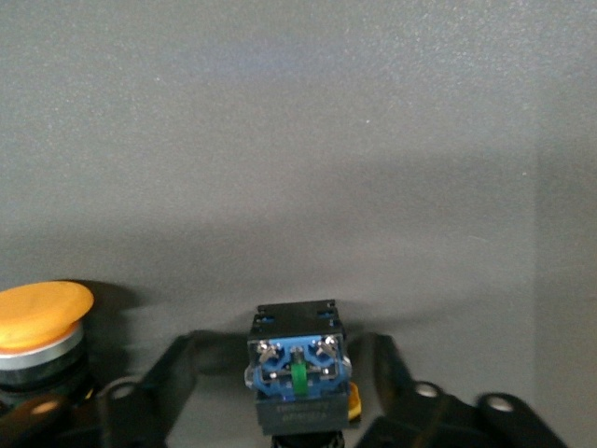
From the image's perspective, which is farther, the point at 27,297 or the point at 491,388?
the point at 491,388

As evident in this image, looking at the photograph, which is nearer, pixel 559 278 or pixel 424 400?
pixel 424 400

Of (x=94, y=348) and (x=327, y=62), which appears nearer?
(x=327, y=62)

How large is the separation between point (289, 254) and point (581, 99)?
0.123m

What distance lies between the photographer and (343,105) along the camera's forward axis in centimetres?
13.2

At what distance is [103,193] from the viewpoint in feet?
0.454

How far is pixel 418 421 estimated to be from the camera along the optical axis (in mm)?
91

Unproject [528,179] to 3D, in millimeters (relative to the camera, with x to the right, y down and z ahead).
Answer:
(88, -18, 138)

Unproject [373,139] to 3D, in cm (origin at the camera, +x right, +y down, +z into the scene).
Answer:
(2.7, -3.2, 13.5)

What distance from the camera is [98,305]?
0.488 ft

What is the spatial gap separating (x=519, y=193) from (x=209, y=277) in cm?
12.7

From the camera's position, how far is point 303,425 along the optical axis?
130 millimetres

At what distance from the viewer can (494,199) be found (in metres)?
0.140

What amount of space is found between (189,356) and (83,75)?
11.4 centimetres

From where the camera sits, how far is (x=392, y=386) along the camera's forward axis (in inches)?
4.69

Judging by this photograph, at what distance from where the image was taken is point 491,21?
0.412ft

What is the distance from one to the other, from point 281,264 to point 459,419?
3.12 inches

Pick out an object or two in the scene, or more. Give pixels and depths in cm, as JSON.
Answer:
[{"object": "dark tabletop", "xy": [299, 122], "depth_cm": 13.3}, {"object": "blue-ended button", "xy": [299, 374], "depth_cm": 12.6}]
